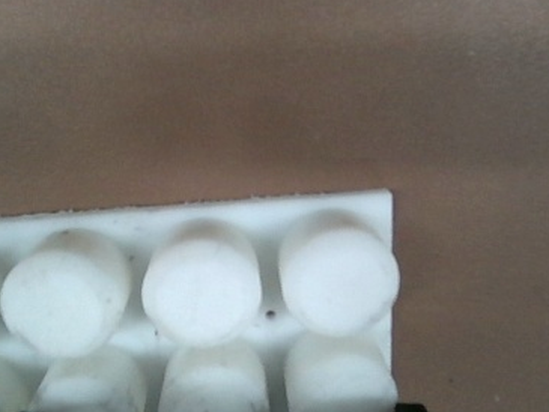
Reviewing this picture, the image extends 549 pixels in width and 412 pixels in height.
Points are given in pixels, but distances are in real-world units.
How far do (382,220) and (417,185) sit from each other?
13 mm

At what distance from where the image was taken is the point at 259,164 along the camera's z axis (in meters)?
0.146

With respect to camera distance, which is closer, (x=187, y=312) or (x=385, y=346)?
(x=187, y=312)

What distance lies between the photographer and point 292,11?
13.6 cm

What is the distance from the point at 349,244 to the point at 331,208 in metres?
0.015

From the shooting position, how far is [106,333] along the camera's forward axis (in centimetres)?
13.6

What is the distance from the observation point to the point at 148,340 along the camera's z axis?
15.0 cm

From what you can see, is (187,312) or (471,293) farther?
(471,293)

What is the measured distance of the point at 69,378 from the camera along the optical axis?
13.9cm

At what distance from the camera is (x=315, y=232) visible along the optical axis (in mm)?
137

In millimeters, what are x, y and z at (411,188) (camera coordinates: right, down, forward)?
(35, -4, 151)

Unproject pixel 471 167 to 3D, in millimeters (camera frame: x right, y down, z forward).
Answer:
(51, -10, 151)

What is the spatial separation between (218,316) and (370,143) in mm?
57

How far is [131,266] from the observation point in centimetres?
14.5

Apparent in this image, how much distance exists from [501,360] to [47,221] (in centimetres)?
13.0

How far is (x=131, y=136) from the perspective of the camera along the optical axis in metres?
0.142

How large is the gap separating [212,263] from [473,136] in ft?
0.240

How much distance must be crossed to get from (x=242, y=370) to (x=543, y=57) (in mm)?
107

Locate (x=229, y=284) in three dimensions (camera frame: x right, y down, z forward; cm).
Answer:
(-1.0, 1.8, 13.2)

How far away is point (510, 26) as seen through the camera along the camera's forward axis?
0.463ft
